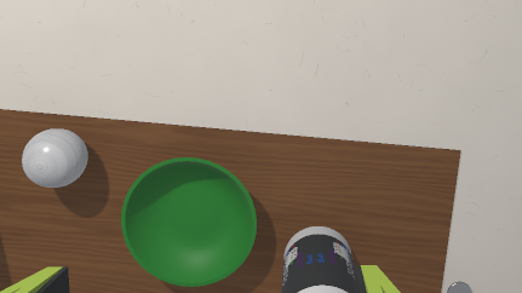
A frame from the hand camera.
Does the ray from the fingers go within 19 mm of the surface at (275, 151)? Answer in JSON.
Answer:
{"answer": false}
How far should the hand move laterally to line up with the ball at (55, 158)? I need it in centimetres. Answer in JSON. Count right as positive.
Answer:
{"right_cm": -16.0}
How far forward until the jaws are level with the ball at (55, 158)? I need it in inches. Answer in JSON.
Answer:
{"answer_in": 8.9}
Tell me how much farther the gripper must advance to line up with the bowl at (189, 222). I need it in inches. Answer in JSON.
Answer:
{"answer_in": 10.6}
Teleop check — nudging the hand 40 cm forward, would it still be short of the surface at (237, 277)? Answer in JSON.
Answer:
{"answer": false}
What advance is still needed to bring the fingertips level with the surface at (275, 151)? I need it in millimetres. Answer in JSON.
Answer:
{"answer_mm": 271}
